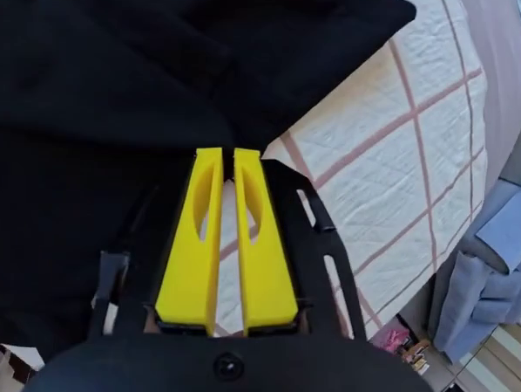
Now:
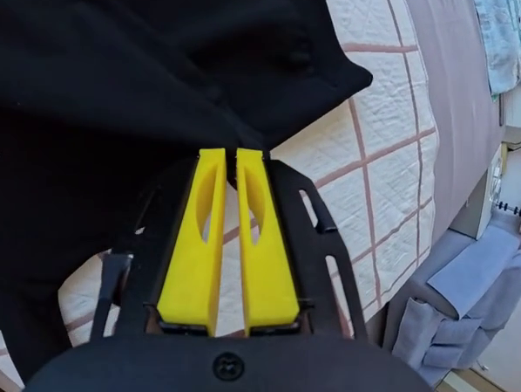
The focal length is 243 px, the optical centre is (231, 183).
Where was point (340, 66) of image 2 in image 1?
[375, 2]
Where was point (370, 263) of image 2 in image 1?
[426, 225]
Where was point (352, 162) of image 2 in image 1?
[402, 115]
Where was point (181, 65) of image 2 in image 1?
[182, 25]
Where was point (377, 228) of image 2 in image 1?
[433, 186]
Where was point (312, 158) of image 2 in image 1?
[358, 114]
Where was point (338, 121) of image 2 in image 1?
[381, 68]
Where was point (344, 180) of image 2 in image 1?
[395, 136]
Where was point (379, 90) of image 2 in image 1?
[419, 28]
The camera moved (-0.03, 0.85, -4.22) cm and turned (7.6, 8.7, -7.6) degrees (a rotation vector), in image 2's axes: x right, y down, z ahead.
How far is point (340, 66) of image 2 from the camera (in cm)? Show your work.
Match in image 1: (375, 2)
Lens distortion: too large to triangulate
Depth by eye ~ 26.0 cm
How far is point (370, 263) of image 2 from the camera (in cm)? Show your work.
Match in image 1: (426, 225)
Lens distortion: too large to triangulate
Depth by eye ~ 41.9 cm
